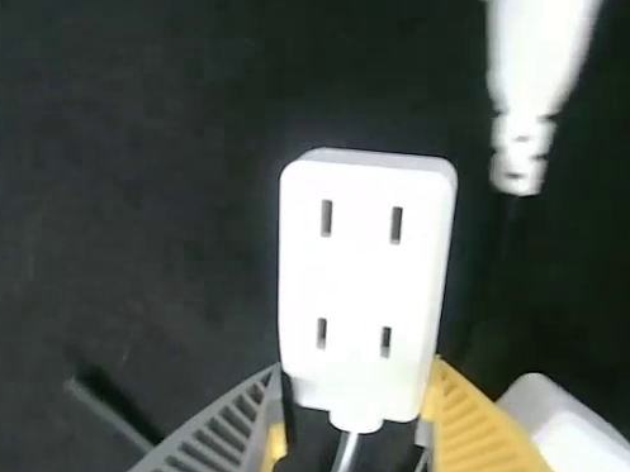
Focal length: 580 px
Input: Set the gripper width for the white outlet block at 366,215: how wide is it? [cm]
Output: 3.2 cm.
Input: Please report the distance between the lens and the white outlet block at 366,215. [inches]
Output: 4.1 in.
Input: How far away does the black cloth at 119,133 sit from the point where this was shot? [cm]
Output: 13.0 cm.
